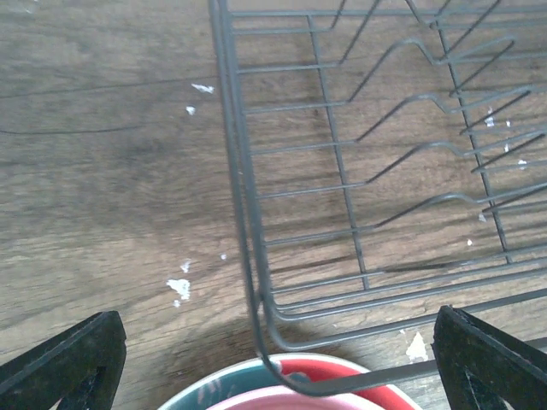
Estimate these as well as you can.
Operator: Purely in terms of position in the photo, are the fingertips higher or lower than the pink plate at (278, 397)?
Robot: The fingertips are higher in the photo.
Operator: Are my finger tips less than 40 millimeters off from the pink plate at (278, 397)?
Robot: no
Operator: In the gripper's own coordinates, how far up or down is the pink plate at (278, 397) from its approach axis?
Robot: The gripper's vertical error to the pink plate at (278, 397), expressed in its own frame, is 89 millimeters down.
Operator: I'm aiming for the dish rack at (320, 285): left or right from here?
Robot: From the hand's current position, the dish rack at (320, 285) is to the right.
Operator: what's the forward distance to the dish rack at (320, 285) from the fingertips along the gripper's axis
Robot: Depth-wise, along the approach, the dish rack at (320, 285) lies in front of the fingers by 110 millimeters.
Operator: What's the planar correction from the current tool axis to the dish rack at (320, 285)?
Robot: The in-plane displacement from the gripper axis to the dish rack at (320, 285) amounts to 28 millimeters right and 70 millimeters down.
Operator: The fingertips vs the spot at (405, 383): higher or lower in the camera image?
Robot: The fingertips are higher in the camera image.
